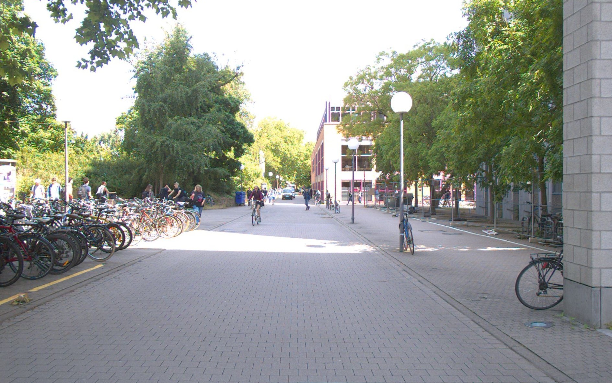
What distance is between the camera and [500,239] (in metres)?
16.3

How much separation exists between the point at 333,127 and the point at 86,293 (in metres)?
55.7

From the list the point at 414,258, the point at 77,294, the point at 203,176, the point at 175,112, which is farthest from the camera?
the point at 203,176

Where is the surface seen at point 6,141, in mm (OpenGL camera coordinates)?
(-17777, 2847, -31180)

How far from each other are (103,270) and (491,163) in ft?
46.3

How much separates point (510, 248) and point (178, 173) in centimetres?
2427

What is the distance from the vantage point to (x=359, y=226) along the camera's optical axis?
23.2 metres

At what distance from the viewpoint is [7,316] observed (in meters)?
6.31

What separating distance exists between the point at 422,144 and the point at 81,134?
30829 mm

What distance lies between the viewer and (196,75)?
35.7 m

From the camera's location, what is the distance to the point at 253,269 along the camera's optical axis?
10.5 meters

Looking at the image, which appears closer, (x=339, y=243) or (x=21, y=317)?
(x=21, y=317)

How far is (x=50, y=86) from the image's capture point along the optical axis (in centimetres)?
3850

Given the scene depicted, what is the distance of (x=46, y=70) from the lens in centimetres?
3876

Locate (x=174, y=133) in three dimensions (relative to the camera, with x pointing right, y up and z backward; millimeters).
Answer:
(-8349, 3491, -33244)

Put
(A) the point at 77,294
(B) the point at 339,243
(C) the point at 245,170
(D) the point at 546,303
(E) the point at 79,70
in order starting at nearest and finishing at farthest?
1. (D) the point at 546,303
2. (A) the point at 77,294
3. (E) the point at 79,70
4. (B) the point at 339,243
5. (C) the point at 245,170

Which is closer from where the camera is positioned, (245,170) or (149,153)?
(149,153)

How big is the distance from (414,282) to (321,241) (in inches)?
300

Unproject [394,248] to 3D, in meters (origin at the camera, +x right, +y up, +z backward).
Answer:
(2.48, -1.51, -14.60)

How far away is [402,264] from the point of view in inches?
451

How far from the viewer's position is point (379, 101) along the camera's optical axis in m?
42.2

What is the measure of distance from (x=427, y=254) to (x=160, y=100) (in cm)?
2544

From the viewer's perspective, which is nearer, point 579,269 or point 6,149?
point 579,269
